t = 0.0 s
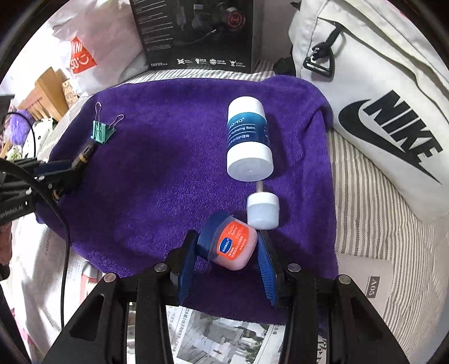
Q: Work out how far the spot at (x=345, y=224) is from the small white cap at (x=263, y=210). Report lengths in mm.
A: 87 mm.
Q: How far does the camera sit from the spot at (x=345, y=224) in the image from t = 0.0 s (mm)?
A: 127 mm.
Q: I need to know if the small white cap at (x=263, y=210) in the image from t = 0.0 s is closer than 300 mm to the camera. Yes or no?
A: Yes.
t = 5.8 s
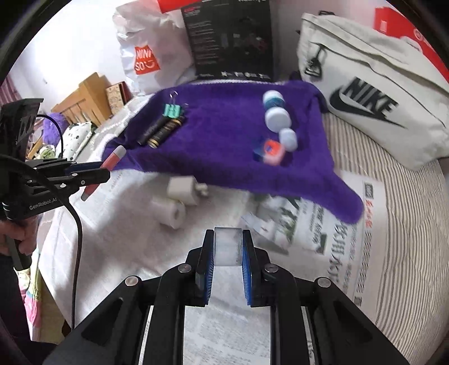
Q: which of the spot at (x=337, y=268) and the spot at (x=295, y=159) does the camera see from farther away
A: The spot at (x=295, y=159).
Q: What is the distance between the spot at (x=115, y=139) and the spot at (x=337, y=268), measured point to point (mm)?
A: 369 mm.
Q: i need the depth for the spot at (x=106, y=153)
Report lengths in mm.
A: 238 mm.
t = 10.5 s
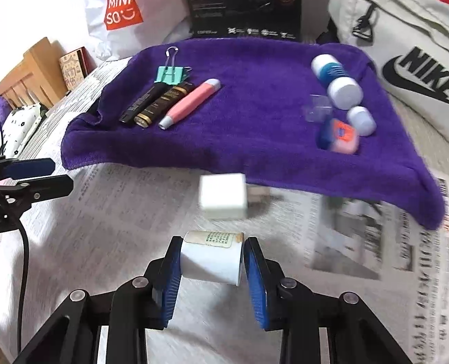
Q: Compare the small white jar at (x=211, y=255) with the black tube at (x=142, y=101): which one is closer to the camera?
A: The small white jar.
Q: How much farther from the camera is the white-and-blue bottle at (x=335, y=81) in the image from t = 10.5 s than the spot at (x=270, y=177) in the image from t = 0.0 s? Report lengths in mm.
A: 33 mm.
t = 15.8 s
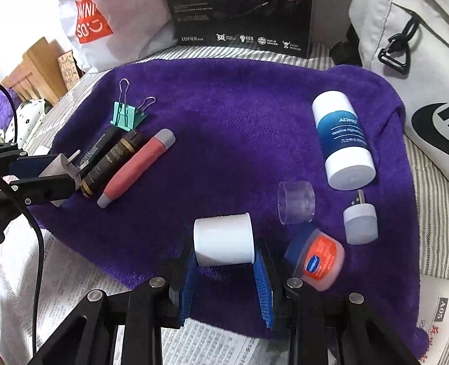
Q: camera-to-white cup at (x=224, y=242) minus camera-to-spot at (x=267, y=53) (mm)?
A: -146 mm.
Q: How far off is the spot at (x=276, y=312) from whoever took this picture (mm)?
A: 64 mm.
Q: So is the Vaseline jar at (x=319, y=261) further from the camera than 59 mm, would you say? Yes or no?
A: Yes.
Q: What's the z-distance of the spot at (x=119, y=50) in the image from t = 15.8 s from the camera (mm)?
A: 260 mm.
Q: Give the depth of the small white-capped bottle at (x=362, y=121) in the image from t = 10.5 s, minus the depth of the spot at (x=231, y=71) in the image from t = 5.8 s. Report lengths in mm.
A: -198 mm.
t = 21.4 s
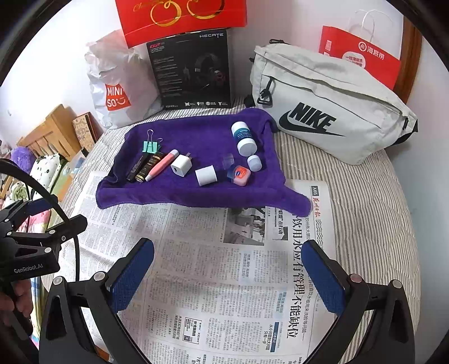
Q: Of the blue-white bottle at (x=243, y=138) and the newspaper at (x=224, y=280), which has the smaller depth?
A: The newspaper.
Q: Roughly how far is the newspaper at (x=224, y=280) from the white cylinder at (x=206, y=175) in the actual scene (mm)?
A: 166 mm.
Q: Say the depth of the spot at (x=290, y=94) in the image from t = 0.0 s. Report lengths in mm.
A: 158 mm.
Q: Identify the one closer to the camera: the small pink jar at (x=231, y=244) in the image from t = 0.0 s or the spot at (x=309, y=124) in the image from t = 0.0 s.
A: The small pink jar at (x=231, y=244) in the image from t = 0.0 s.
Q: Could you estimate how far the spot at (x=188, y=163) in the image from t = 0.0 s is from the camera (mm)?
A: 159 mm.
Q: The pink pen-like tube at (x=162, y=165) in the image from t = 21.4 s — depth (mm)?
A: 323 mm.
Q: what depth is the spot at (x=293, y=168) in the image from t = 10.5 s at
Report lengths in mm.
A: 140 mm.
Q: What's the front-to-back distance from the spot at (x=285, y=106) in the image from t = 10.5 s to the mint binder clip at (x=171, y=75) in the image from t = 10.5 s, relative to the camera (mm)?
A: 40 mm.
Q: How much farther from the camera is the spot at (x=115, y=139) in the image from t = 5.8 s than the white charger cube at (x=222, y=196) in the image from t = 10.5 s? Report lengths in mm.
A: 118 mm.
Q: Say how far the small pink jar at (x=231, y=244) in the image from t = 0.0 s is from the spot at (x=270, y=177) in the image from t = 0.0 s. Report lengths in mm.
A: 70 mm.
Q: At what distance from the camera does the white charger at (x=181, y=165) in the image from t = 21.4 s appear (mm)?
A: 297 mm.
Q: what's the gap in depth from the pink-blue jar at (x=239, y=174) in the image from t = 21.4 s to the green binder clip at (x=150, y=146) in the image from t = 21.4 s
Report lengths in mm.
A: 70 mm.
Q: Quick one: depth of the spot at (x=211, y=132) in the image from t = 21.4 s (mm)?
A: 380 mm.
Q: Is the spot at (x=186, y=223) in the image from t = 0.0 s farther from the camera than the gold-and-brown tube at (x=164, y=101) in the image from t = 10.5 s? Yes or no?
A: No.
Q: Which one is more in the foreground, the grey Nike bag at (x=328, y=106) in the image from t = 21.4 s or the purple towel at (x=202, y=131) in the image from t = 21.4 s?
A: The grey Nike bag.
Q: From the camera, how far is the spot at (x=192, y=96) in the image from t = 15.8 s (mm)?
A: 208 mm.
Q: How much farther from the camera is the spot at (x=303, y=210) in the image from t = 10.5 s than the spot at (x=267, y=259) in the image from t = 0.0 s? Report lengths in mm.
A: 66 mm.
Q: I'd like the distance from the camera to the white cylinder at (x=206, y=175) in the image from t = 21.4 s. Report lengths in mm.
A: 282 mm.
